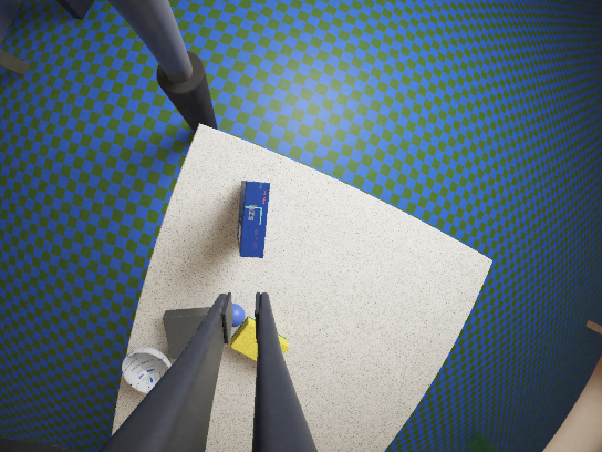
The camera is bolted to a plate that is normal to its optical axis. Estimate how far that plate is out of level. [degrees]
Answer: 16
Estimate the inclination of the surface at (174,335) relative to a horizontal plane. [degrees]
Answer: 0
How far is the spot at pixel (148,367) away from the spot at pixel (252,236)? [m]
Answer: 0.42
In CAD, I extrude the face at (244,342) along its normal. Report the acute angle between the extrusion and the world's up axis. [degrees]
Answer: 1
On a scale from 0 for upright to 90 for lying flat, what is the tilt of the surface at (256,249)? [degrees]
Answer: 90
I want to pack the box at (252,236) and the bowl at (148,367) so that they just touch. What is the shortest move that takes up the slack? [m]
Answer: 0.28
